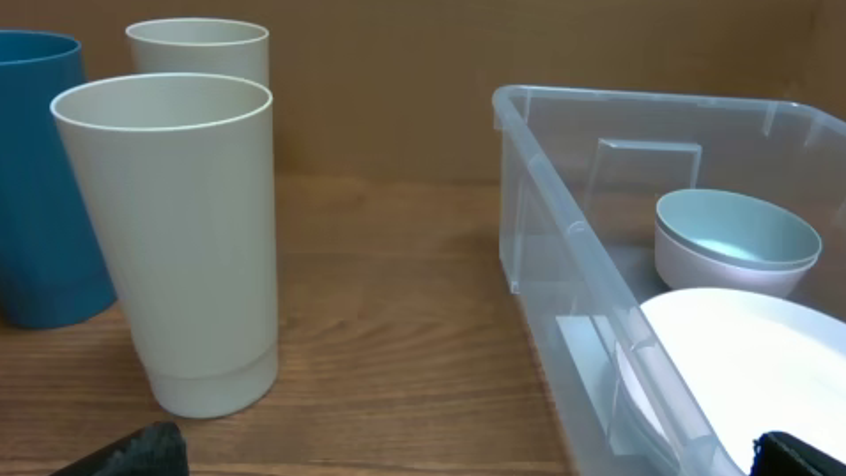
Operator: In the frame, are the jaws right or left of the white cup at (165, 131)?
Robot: right
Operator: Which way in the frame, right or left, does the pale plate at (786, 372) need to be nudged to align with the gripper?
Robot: left
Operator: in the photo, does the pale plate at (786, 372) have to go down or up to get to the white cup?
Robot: up
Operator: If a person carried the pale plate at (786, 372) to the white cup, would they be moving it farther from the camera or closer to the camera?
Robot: closer
